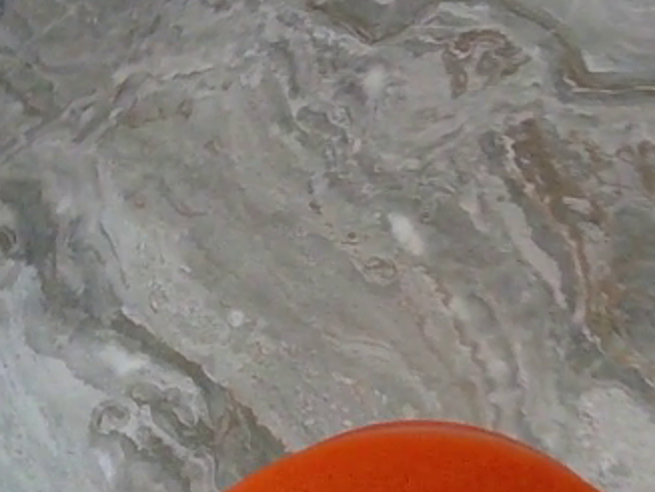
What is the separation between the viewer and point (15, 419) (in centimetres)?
51.6

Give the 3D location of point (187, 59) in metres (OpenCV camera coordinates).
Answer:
(-0.099, -0.134, 0.577)

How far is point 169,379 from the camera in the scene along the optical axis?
478 mm

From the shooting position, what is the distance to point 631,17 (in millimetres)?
440

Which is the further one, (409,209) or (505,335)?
(409,209)

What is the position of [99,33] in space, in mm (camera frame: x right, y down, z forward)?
(-175, -165, 629)

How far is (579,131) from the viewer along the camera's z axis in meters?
0.43

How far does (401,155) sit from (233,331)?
0.14 meters

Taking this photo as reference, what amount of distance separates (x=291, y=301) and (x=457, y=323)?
103mm

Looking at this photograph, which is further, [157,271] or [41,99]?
[41,99]

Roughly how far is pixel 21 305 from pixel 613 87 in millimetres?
409

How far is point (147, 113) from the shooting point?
22.56 inches

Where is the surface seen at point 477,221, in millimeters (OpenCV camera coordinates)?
(84, -14, 432)

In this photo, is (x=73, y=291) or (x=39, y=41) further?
(x=39, y=41)

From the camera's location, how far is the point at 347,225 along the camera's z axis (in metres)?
0.47

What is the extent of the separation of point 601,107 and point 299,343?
0.22 meters

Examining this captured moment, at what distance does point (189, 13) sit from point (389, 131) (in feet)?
0.68

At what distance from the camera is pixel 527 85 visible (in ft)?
1.48

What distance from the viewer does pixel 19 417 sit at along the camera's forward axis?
51.5cm

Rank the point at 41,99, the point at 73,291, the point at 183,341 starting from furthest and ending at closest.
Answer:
the point at 41,99
the point at 73,291
the point at 183,341

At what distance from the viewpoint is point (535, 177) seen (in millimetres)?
427

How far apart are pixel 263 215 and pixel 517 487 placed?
435 mm

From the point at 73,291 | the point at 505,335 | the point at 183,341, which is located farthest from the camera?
the point at 73,291
